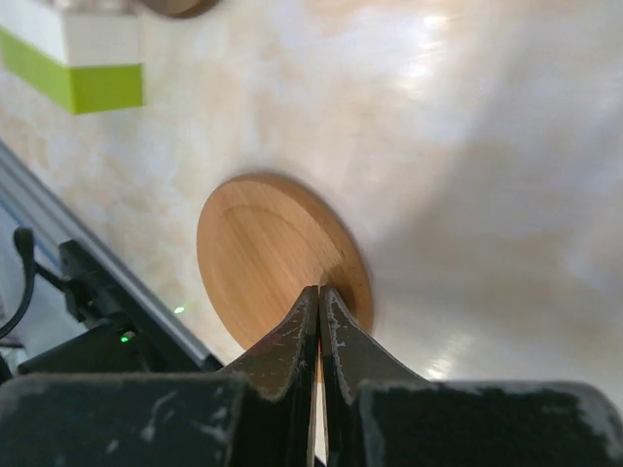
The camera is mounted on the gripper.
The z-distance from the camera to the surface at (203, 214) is 19 cm.
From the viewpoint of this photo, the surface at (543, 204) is 10 cm away.
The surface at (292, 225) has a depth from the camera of 15 cm.
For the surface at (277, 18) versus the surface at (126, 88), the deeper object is the surface at (126, 88).
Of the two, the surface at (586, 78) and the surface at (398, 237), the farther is the surface at (398, 237).
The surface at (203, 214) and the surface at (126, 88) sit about 6 cm from each other.
